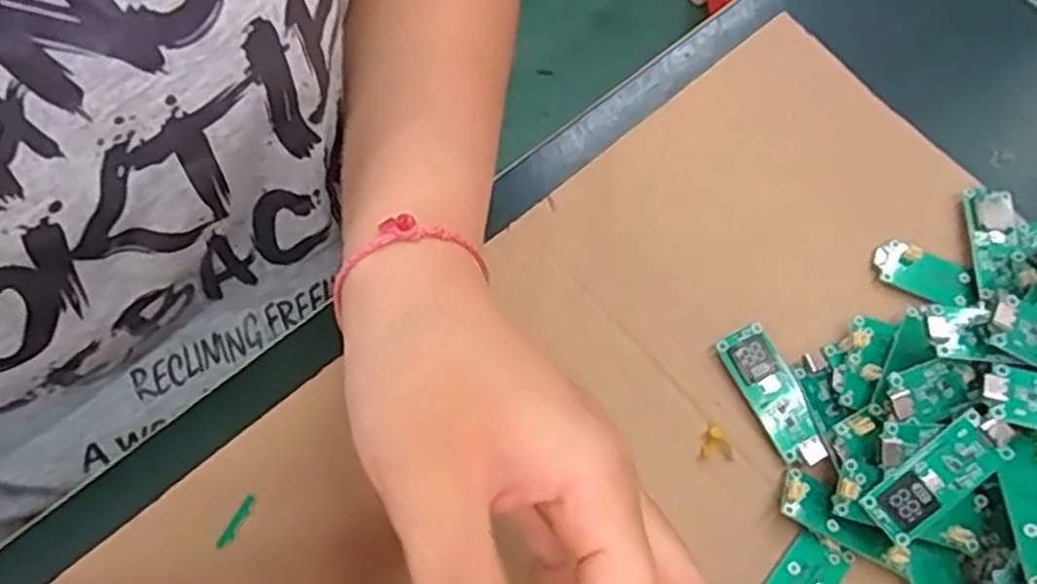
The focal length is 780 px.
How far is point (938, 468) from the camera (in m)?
0.248
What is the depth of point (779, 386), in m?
0.272
